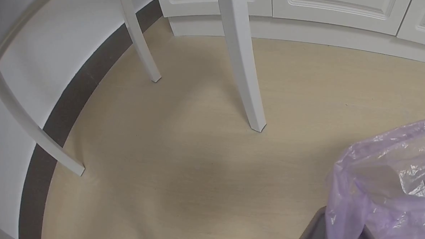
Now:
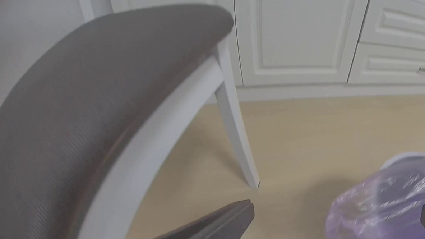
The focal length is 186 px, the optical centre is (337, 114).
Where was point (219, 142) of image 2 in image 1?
[231, 74]
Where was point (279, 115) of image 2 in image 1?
[308, 58]
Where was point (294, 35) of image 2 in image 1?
out of view
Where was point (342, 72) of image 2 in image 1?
[393, 20]
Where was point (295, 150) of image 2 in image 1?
[318, 98]
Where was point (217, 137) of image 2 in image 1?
[230, 70]
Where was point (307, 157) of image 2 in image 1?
[332, 109]
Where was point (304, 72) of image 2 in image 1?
[346, 12]
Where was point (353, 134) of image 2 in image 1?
[393, 96]
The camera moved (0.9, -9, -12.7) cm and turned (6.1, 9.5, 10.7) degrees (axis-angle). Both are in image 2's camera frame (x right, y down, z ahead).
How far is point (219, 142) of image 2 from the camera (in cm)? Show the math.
Same point in image 1: (231, 74)
Lens distortion: too large to triangulate
Estimated depth ≈ 54.3 cm
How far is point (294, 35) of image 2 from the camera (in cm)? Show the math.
Same point in image 1: out of view, so can't triangulate
Estimated depth ≈ 55.4 cm
